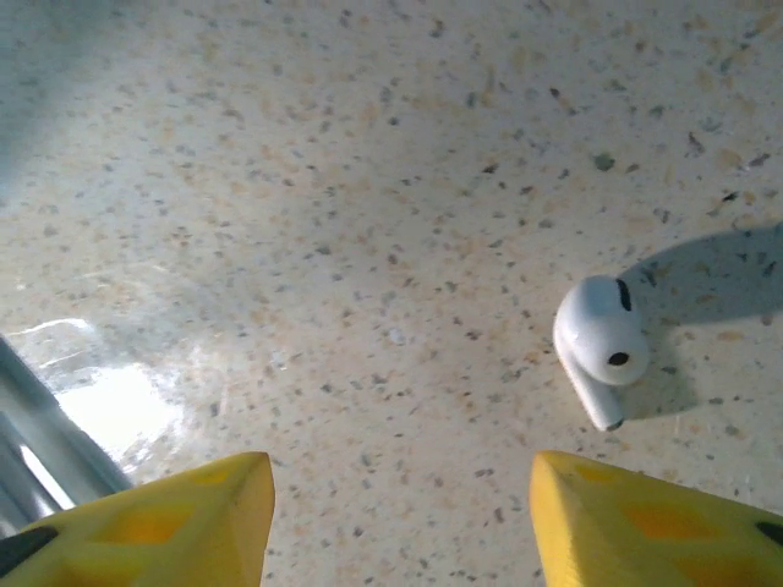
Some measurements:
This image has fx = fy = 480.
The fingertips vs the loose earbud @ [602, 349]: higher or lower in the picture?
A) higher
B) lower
B

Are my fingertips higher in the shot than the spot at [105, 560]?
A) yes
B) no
A

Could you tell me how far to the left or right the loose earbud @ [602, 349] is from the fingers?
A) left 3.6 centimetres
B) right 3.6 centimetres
B

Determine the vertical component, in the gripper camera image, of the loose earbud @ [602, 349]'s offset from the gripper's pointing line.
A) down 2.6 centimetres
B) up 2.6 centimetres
B

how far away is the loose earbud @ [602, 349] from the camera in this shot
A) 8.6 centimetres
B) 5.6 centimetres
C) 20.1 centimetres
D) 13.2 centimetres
A

